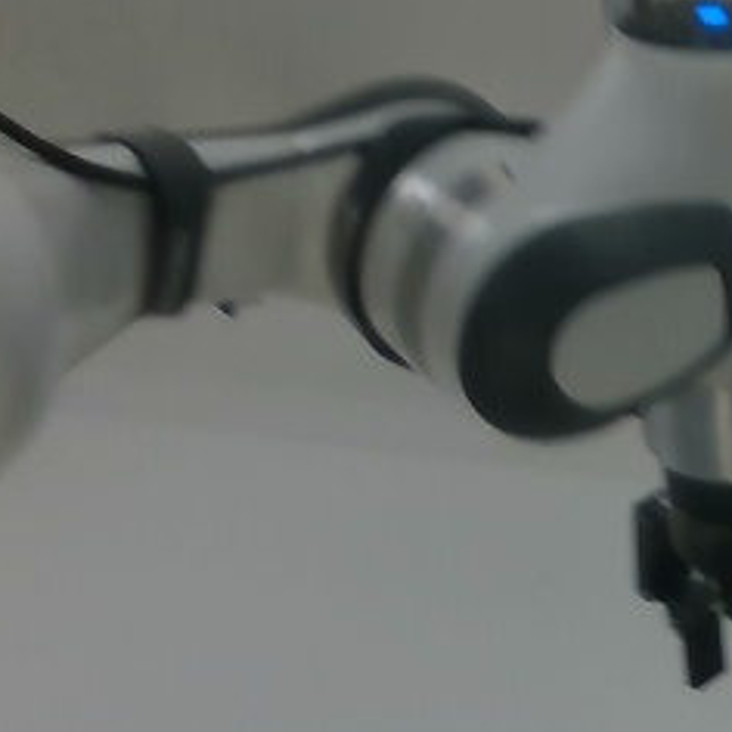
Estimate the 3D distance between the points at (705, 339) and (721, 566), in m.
0.138
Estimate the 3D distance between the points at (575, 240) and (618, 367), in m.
0.048
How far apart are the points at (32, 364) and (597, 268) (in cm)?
18.7
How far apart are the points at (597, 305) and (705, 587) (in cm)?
22.2
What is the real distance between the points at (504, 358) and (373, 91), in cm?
14.3
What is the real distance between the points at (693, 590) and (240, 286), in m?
0.251
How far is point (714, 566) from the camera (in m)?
0.777
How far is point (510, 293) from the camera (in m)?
0.622
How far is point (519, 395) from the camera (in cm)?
64.1
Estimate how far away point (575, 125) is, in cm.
64.0
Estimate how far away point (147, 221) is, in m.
0.651
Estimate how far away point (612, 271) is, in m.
0.626
